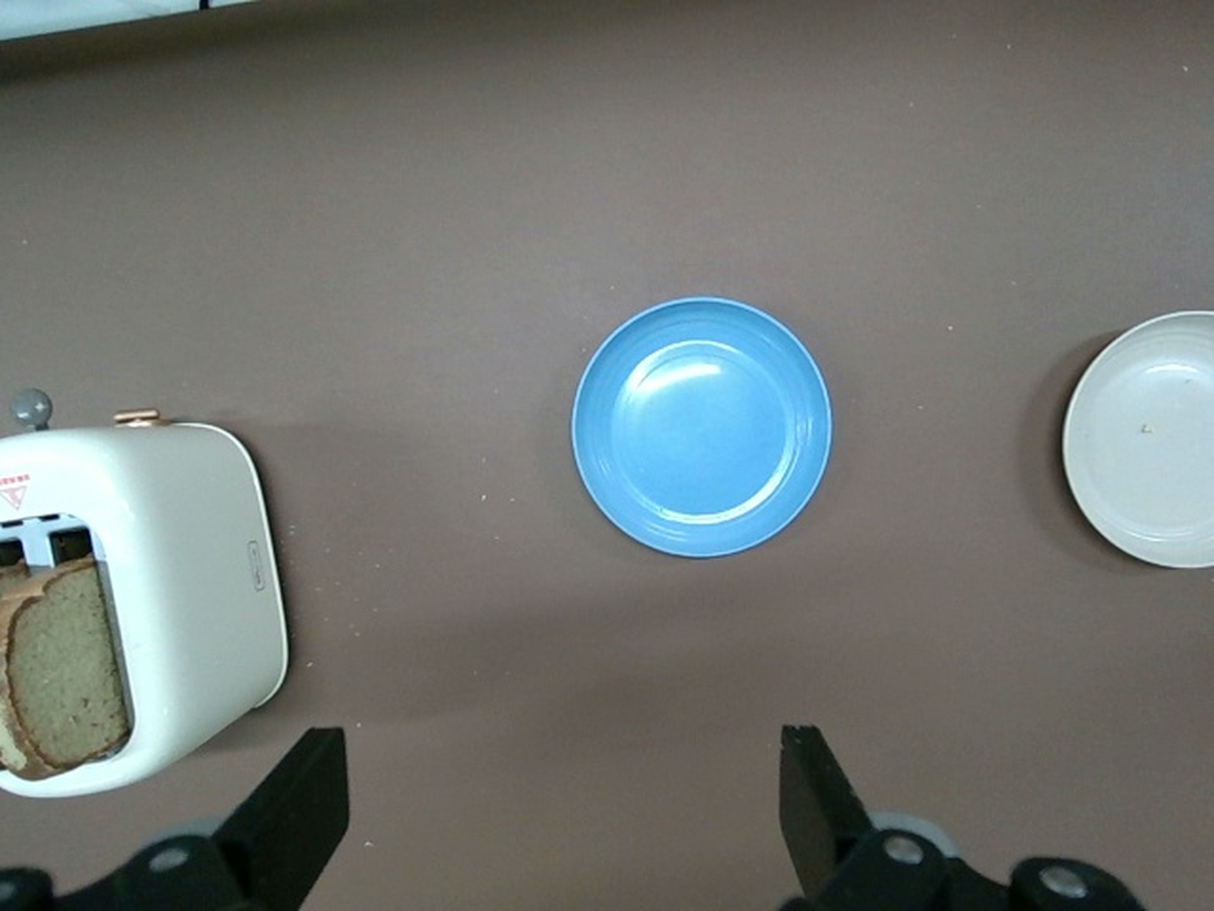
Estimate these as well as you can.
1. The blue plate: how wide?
I'd say 0.197 m.
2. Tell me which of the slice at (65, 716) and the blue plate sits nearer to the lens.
The nearer one is the slice.
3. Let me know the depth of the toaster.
It's about 0.458 m away.
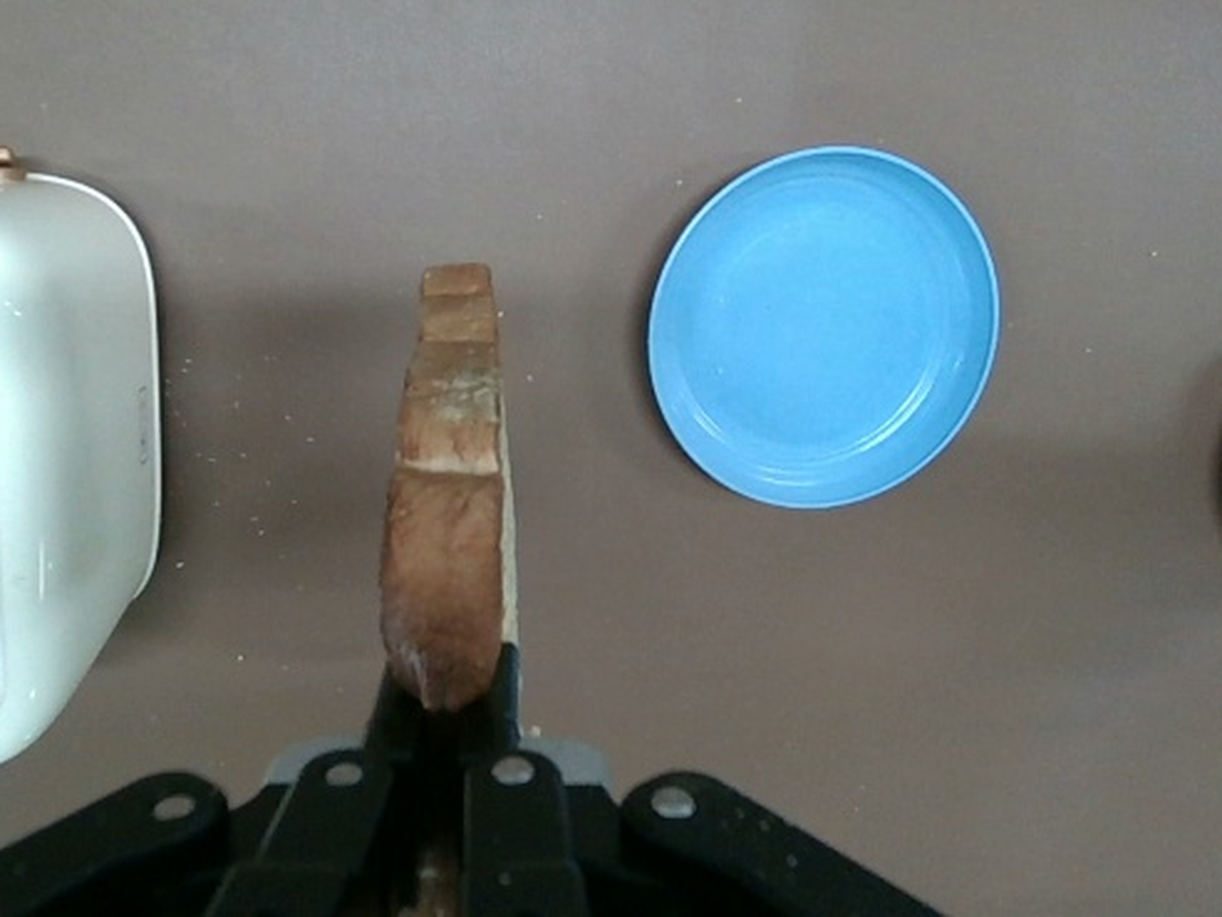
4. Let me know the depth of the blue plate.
It's about 0.532 m away.
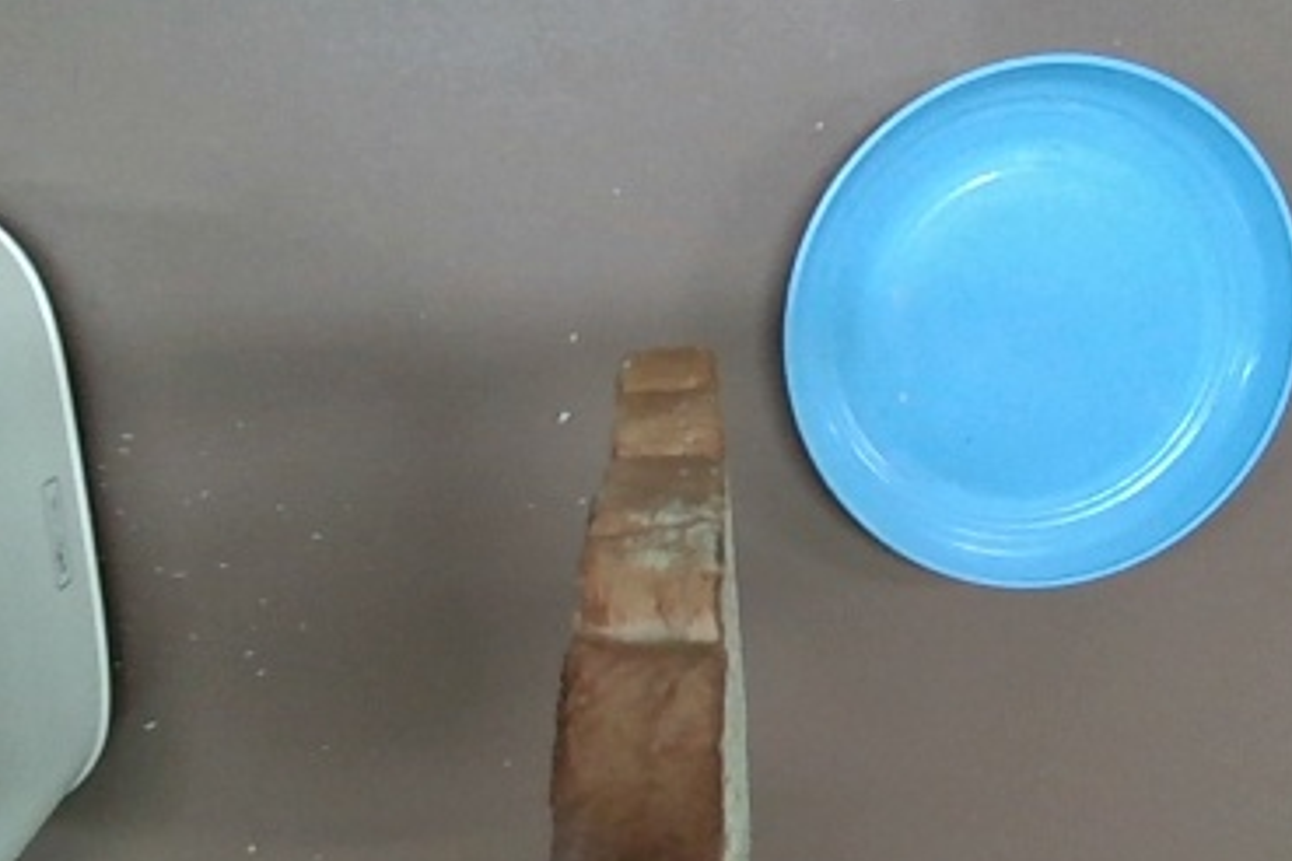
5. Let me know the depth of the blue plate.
It's about 0.513 m away.
